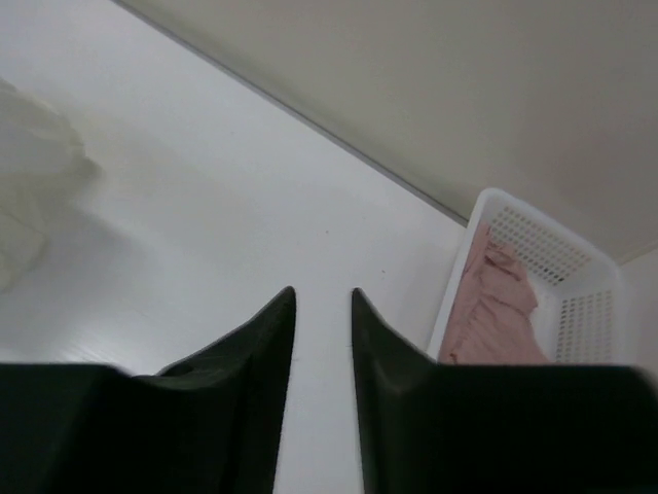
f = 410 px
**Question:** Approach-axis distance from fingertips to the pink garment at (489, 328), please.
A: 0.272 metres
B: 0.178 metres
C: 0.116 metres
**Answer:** B

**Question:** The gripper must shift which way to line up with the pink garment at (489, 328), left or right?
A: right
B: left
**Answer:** A

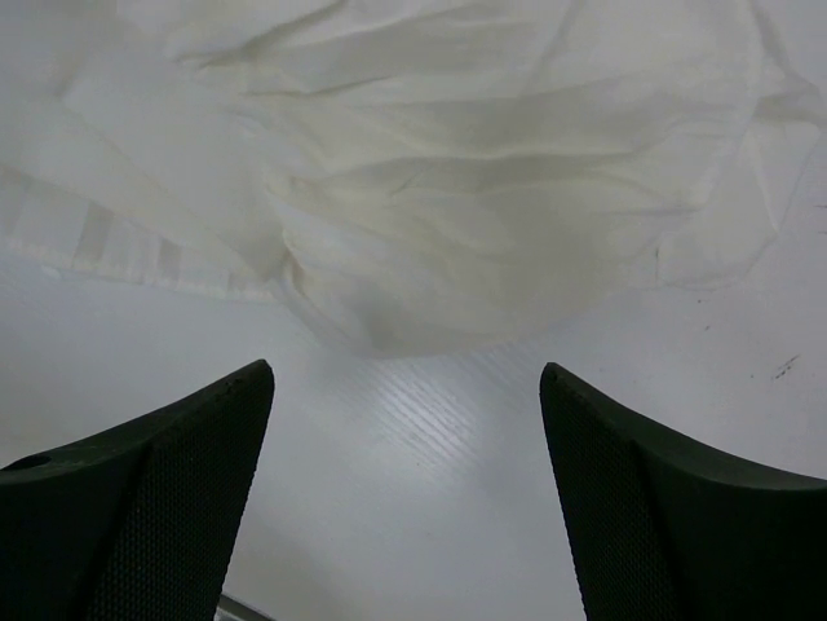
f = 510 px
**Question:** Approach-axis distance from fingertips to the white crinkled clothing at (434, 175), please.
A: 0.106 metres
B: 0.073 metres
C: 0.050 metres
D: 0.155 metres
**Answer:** A

